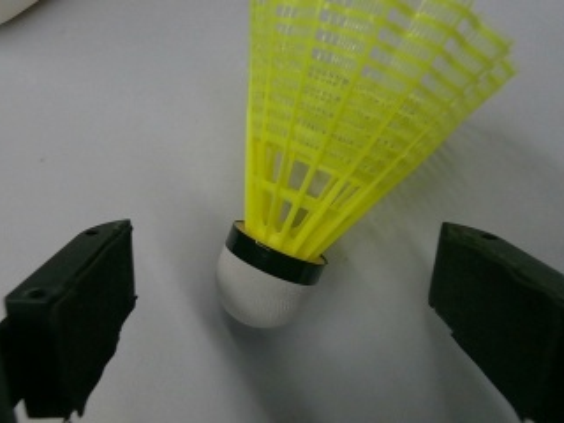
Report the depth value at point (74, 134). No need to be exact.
14 cm
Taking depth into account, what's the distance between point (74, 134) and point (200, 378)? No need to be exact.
10 cm
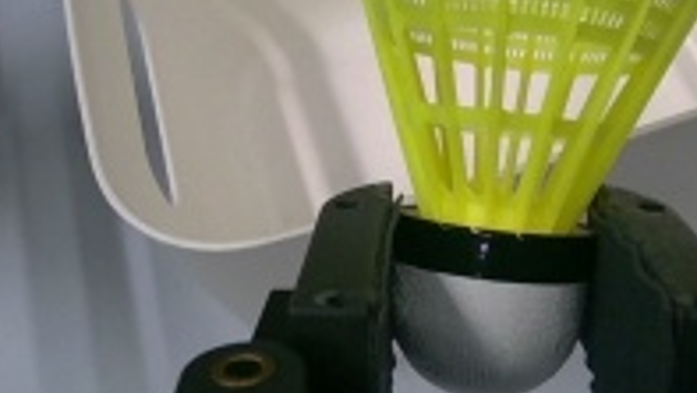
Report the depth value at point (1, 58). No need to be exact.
40 cm
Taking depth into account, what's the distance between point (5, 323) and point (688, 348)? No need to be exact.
32 cm
